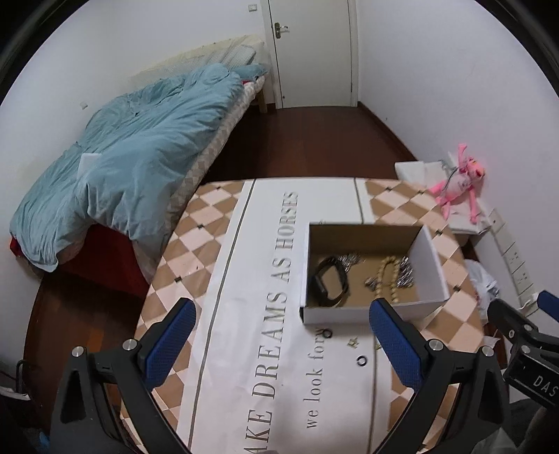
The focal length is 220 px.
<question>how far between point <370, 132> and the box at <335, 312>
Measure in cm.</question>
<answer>184.9</answer>
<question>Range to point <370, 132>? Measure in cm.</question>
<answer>159.3</answer>
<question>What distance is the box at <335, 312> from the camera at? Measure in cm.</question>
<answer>21.6</answer>
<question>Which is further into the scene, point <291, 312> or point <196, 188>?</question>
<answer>point <196, 188></answer>
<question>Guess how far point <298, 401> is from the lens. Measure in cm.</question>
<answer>20.3</answer>
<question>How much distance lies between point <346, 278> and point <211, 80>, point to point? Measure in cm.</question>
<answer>140.1</answer>
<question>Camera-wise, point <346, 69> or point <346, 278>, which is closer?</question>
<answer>point <346, 278></answer>
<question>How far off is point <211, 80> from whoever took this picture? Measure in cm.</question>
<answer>104.2</answer>
